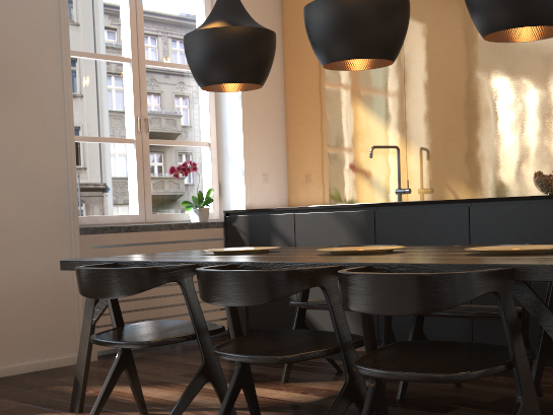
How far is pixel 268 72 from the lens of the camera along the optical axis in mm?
3996

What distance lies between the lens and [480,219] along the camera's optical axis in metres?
4.88

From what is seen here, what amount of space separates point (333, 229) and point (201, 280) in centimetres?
267

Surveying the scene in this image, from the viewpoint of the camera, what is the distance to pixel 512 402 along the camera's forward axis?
3828 millimetres

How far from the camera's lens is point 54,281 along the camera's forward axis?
5.18 m

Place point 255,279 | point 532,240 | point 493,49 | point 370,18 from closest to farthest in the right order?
1. point 255,279
2. point 370,18
3. point 532,240
4. point 493,49

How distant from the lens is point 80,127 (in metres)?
52.5

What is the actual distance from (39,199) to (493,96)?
9.19 feet

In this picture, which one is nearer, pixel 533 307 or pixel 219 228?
pixel 533 307

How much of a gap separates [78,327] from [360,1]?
112 inches

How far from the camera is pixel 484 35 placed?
308 cm

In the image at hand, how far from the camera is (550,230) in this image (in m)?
4.61

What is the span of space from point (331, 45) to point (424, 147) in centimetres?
262

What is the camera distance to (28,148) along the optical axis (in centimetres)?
510

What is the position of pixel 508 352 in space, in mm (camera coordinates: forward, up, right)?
(2501, -405, 648)

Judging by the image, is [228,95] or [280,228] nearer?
[280,228]

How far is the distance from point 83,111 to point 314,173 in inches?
1884

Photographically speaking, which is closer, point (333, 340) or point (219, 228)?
point (333, 340)

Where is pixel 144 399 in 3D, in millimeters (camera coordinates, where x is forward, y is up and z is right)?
(4151, -901, -620)

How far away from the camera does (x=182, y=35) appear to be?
2453 inches

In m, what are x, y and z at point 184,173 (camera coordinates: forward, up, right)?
(6.01, 0.23, -0.62)

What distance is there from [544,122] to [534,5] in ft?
8.46

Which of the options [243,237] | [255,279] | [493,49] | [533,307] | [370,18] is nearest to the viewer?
[533,307]
